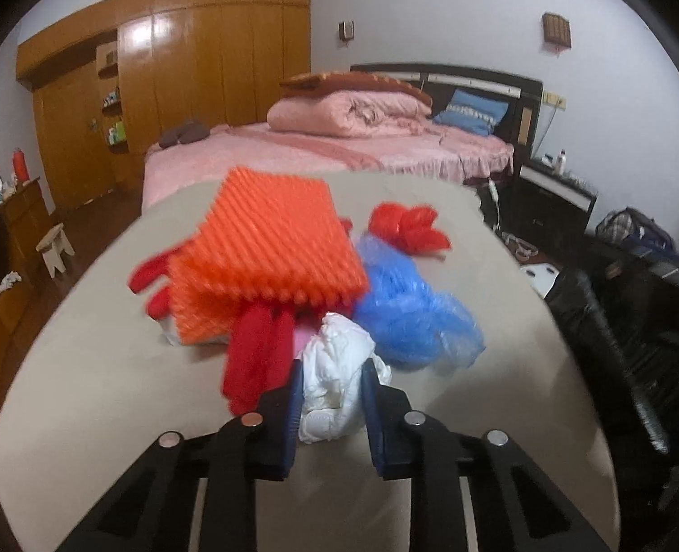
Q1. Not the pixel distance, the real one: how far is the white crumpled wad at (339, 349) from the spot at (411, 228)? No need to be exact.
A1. 17 centimeters

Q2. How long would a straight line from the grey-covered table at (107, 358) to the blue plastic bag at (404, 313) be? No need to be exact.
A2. 24 centimeters

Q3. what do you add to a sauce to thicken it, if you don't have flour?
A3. cornstarch mixed with cold water

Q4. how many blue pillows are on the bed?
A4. just one

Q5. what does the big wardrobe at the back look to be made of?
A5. wood, by the look of it

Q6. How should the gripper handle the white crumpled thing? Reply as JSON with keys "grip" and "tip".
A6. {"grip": "gentle pinch from both sides", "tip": "close slowly and lift straight up so it doesn't tear or drag its neighbours"}

